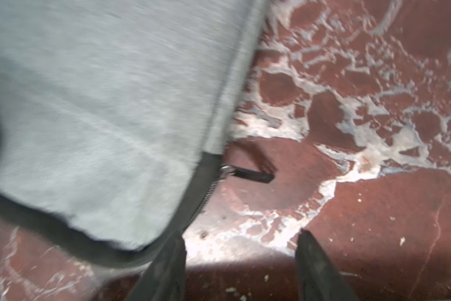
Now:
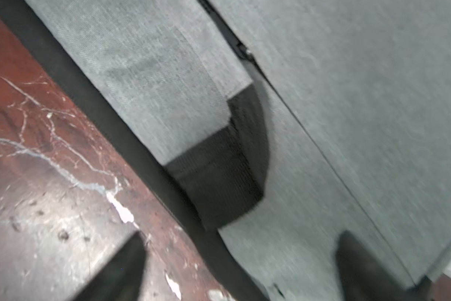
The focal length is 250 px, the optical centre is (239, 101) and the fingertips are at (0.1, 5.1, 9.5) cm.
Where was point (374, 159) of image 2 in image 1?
[85, 71]
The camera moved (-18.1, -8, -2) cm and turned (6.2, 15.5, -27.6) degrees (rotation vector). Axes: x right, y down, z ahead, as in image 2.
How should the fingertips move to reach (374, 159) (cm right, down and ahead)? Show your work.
Match in image 1: (85, 71)
Lens distortion: small
With the camera's turn undone = (85, 71) rotated by (-6.2, -15.5, 27.6) degrees = (14, -6)
Shift in x = 14 - 374 = -360 px
Pixels from centre = 14 - 239 = -225 px
Depth = (focal length × move right - pixels from centre × move ahead) / shift = (250 × (-18.1) - (-225) × (-2)) / (-360) = (-4525 - 450) / (-360) = -4975 / (-360) = 13.8 cm
Right of the camera ≈ 7.5 cm
Down from the camera ≈ 3.0 cm
Offset = (right, down, depth) - fingertips = (7.5, 3.0, 13.8) - (0.1, 5.1, 9.5) = (7.4, -2.1, 4.3) cm
Between the fingers? no
